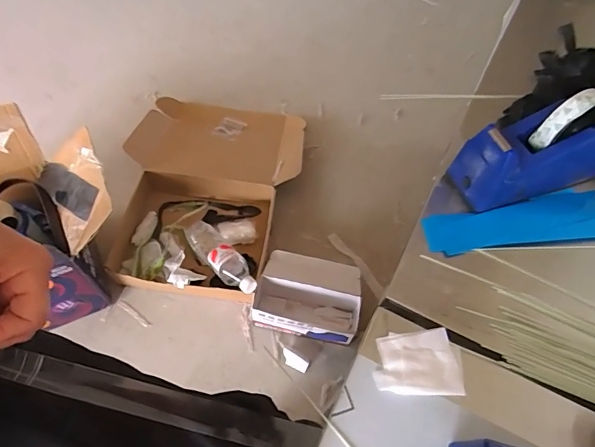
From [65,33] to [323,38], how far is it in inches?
36.91

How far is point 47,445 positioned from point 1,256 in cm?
13.4

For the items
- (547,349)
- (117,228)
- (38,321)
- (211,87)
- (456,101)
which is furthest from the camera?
(211,87)

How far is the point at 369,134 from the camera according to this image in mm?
1182

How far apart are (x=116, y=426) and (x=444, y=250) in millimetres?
364

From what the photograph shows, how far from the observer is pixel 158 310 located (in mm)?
869

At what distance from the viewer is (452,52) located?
1.47 m

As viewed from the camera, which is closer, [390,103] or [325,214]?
[325,214]

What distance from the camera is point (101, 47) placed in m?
1.46

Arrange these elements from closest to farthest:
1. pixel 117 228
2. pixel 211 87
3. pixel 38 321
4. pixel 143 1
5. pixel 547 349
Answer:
pixel 38 321
pixel 547 349
pixel 117 228
pixel 211 87
pixel 143 1

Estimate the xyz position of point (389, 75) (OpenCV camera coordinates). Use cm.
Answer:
(27.9, -44.9, 122.5)

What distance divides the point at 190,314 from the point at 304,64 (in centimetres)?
87.5

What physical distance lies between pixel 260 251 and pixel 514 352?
62.0cm

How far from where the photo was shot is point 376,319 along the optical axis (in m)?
0.42

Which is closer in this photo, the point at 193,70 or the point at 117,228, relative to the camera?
the point at 117,228

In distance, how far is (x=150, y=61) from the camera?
1.42 metres

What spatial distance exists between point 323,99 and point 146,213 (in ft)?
2.08

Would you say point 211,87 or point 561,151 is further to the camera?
point 211,87

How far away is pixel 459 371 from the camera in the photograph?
0.39m

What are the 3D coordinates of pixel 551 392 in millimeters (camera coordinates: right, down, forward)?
(247, 163, 392)

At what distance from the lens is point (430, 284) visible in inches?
17.38

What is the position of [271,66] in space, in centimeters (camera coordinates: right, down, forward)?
(-8.7, -51.9, 133.5)

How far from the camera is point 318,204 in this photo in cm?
102.8
